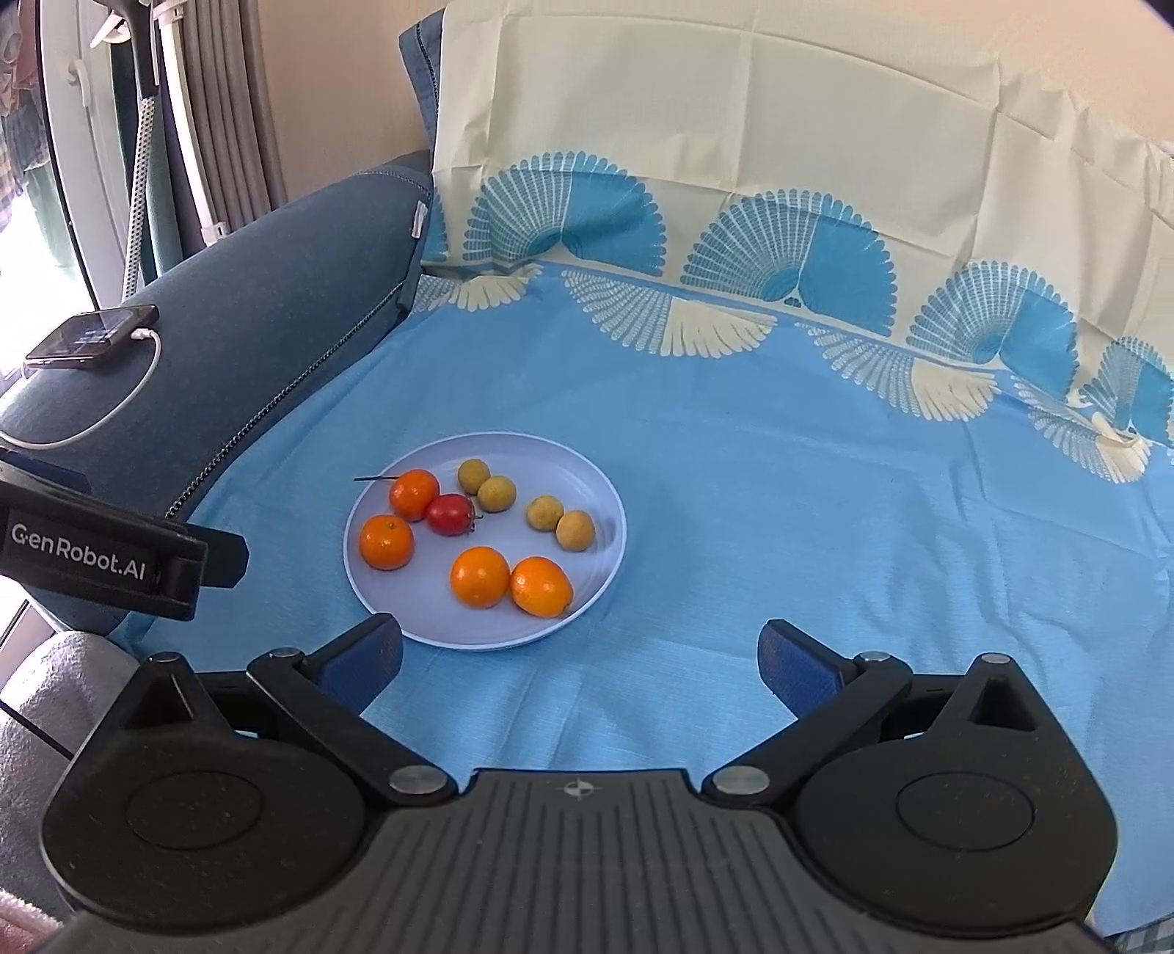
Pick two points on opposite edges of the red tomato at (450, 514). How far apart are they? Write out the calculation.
True size ≈ 3.6 cm
Edge pixels: (425, 514), (475, 514)
Apparent size = 475 - 425 = 50 px
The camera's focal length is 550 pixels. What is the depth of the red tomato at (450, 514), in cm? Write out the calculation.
Depth = focal length * true size / apparent size = 550 * 3.6 / 50 = 39.6 cm
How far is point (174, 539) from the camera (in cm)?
11.6
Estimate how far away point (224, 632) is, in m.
0.312
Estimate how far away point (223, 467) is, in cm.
40.3
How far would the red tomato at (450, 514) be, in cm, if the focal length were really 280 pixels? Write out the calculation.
Depth = focal length * true size / apparent size = 280 * 3.6 / 50 = 20.2 cm
